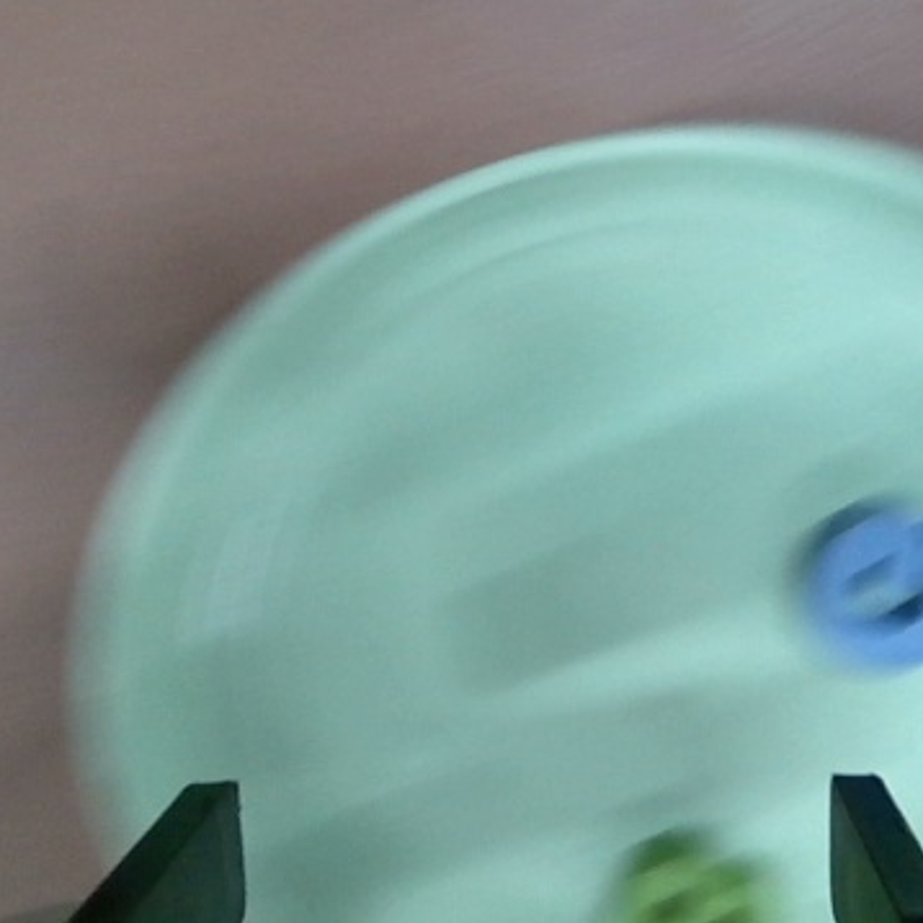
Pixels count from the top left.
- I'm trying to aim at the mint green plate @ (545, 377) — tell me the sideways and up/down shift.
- right: 0.1 cm, up: 6.8 cm
